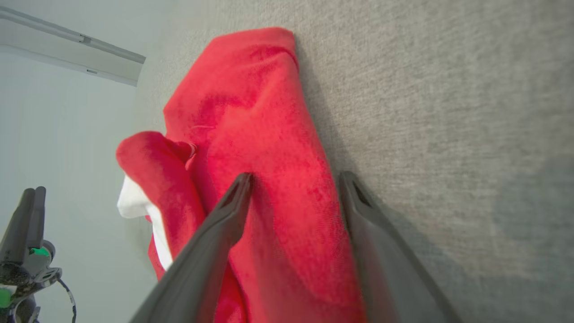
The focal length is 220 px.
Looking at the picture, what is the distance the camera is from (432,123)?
7.6 cm

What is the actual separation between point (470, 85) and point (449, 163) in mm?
26

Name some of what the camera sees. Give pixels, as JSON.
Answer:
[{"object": "garment", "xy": [251, 102]}]

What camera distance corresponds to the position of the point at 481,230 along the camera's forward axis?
0.07m

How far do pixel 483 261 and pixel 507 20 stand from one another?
7.3cm

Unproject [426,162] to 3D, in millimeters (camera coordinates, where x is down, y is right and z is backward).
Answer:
(1, 49, -77)

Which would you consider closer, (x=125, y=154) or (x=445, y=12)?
(x=445, y=12)

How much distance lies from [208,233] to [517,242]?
0.09m

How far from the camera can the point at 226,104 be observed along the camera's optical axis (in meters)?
0.13

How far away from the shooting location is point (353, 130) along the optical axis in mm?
99

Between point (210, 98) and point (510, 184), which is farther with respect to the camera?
point (210, 98)

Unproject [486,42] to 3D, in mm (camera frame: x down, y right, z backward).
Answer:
(-37, 63, -66)

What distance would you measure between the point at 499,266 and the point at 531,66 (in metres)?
0.06

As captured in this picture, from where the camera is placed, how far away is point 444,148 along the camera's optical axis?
0.07 m

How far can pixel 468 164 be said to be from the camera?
2.71 inches

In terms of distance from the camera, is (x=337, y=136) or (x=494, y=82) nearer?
(x=494, y=82)

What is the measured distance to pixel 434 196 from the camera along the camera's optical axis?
0.07 metres

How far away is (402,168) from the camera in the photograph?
0.08 meters
